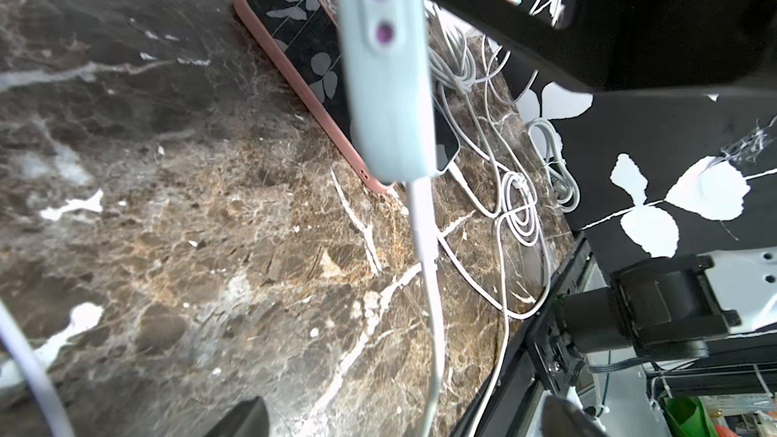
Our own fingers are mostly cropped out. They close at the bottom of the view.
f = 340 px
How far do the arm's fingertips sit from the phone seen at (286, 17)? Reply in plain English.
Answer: 230 mm from the fingertips.
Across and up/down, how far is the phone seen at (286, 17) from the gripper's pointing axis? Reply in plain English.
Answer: Move the gripper 76 mm to the left and 101 mm up.
